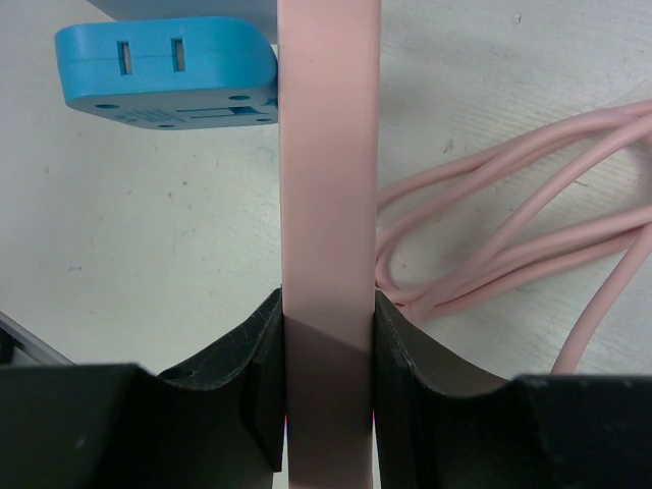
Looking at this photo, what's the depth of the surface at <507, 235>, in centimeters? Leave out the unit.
20.3
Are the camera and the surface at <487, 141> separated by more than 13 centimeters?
yes
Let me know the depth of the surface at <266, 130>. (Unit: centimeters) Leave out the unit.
24.1
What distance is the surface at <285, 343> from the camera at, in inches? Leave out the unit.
4.6
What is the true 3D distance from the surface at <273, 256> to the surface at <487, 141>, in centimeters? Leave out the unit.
13.9
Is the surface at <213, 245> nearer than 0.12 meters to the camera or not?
no
